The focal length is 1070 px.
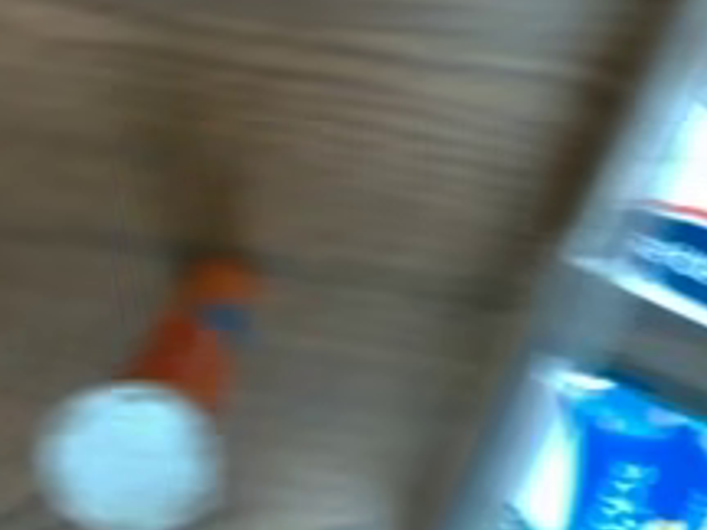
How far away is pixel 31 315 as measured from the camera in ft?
1.165

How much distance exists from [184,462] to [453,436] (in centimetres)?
16.0

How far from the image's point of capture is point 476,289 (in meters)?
0.351

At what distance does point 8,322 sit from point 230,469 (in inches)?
3.58

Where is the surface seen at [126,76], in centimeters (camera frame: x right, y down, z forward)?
(-7.2, -5.9, 33.7)

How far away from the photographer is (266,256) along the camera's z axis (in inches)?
13.77

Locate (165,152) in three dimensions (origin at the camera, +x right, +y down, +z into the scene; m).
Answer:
(-0.061, -0.036, 0.342)

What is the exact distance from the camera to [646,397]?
1.054 ft

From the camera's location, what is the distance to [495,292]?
1.153 ft

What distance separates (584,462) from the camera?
0.323m

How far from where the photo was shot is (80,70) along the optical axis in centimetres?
33.6

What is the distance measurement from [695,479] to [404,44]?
0.160 metres

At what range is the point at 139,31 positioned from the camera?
333 millimetres

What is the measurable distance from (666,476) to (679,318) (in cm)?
5.5

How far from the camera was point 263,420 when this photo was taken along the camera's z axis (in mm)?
363

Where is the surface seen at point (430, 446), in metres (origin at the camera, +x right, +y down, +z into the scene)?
(0.026, 0.062, 0.364)

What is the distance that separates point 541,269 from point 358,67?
8.9cm

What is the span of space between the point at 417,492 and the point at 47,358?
0.443 ft
